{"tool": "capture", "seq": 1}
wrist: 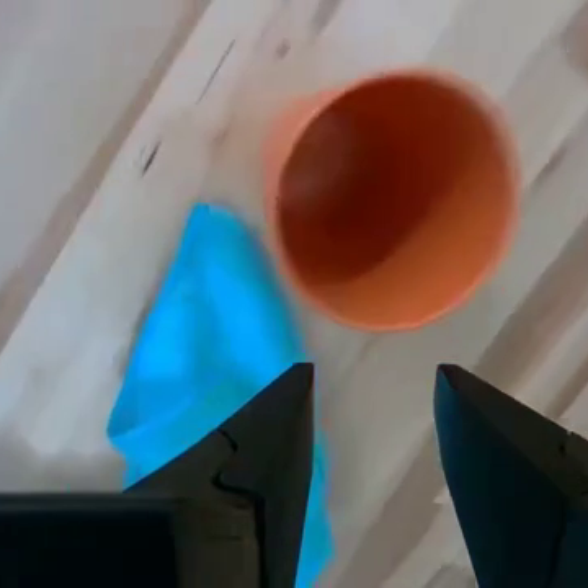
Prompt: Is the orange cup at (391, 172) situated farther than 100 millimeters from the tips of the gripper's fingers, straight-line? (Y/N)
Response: Y

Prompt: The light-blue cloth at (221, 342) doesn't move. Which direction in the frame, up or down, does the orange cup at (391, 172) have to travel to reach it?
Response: down

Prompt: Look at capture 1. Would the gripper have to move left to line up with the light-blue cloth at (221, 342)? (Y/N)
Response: Y

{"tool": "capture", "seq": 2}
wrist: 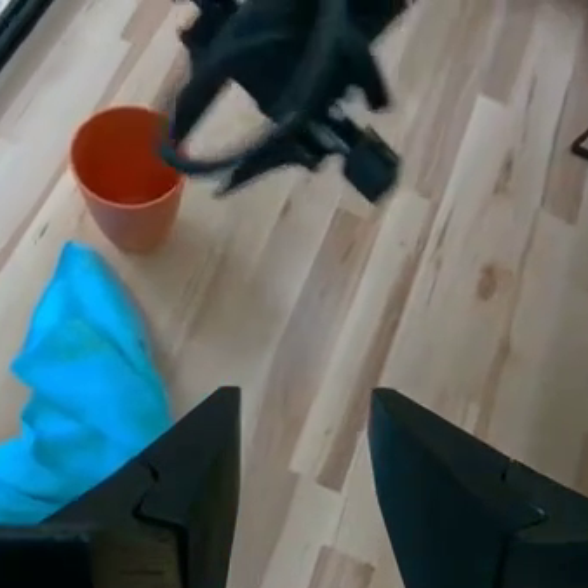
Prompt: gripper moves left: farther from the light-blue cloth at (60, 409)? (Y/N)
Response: N

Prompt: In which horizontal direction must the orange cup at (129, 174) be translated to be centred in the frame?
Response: right

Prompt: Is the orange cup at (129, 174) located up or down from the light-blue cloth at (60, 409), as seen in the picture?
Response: up

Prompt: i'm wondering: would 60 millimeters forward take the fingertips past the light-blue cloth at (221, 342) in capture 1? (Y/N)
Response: N

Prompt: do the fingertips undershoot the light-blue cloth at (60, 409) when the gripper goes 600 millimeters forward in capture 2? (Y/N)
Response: N

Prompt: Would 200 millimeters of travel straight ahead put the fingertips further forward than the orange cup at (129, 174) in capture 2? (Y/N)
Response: N

